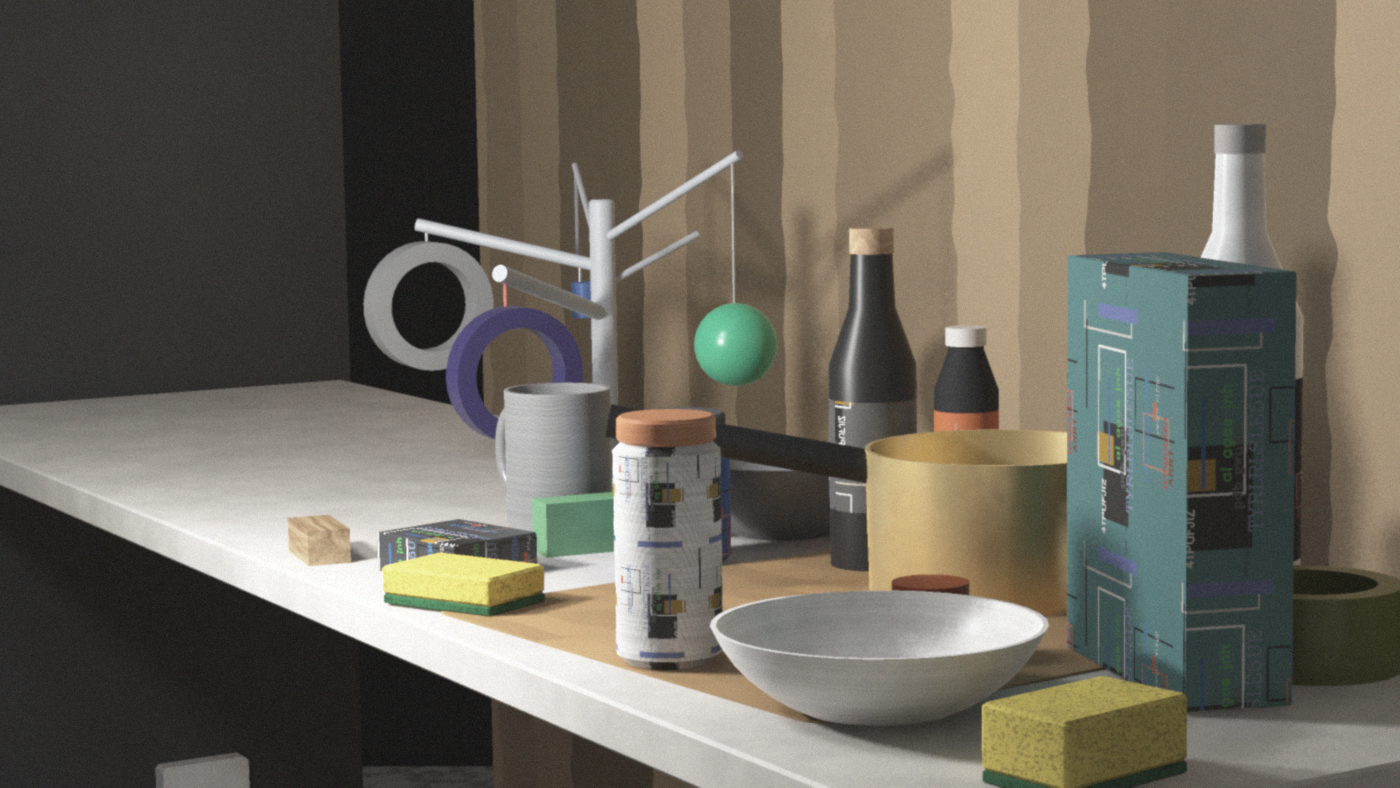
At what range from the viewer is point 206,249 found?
2943mm

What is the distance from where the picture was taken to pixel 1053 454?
5.836 ft

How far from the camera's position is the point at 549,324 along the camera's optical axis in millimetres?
2088

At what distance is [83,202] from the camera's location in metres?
2.868

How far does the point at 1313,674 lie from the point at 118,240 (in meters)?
1.765

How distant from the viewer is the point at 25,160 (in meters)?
2.831

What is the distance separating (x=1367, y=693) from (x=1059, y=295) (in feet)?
2.633

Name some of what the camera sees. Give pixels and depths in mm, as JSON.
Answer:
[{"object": "pot", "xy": [943, 503], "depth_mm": 1640}, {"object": "sponge", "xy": [1085, 736], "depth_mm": 1226}]

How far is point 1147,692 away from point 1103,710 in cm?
4.4

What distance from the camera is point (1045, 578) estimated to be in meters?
1.639

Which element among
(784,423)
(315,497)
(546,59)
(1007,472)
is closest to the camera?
(1007,472)

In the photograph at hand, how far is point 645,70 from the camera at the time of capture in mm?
2764

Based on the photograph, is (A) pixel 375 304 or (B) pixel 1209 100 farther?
(A) pixel 375 304

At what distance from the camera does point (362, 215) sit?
4.686 meters

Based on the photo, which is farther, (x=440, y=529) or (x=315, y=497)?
(x=315, y=497)

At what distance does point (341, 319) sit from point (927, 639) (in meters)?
1.664

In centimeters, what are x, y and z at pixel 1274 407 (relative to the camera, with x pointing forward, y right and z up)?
(137.9, 29.8, -0.7)

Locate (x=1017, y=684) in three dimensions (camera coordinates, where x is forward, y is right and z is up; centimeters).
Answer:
(146.1, 17.5, -16.0)
